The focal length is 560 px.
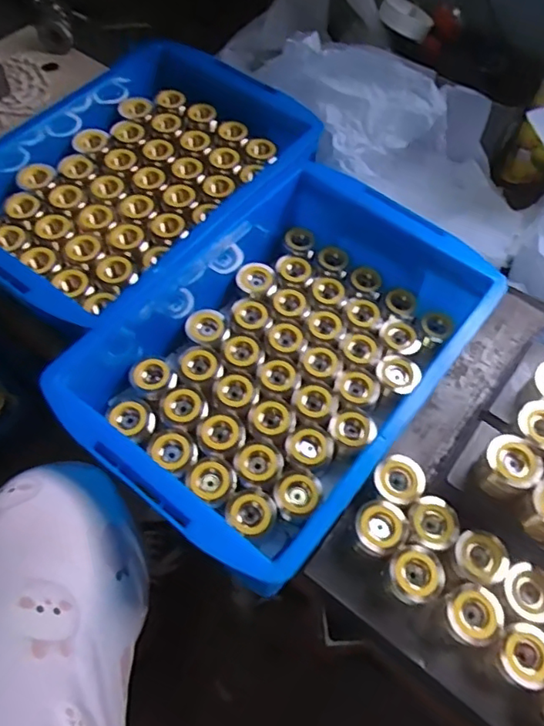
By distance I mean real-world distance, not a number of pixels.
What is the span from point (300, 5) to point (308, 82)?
0.183 m

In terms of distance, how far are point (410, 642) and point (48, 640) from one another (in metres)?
0.260

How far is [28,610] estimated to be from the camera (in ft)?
1.186

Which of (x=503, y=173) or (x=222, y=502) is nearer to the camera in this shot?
(x=222, y=502)

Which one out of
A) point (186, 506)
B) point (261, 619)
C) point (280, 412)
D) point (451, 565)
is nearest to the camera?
point (186, 506)

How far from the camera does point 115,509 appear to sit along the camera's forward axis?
42.7cm

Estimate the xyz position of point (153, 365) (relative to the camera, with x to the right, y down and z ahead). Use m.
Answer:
(-0.108, 0.002, 0.513)

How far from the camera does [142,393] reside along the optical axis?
0.503m

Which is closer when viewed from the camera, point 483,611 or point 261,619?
point 483,611

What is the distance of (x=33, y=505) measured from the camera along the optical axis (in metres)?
0.388

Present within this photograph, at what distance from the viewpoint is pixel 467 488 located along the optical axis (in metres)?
0.448

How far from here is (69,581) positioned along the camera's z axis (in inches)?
14.86

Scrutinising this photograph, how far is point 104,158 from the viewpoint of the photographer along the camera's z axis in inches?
23.31

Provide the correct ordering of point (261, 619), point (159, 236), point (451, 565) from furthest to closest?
point (261, 619), point (159, 236), point (451, 565)

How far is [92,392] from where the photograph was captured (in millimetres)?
489

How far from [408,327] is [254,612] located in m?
0.491

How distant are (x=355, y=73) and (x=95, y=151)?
29.2 cm

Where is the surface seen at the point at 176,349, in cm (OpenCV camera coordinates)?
(-9.5, -1.3, 55.4)

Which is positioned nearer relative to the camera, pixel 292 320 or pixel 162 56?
pixel 292 320

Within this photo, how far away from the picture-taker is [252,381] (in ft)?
1.681

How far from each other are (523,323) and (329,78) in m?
0.332

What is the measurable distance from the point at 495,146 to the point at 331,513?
504mm

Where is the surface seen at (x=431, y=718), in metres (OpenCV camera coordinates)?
(0.204, 0.455, 0.718)
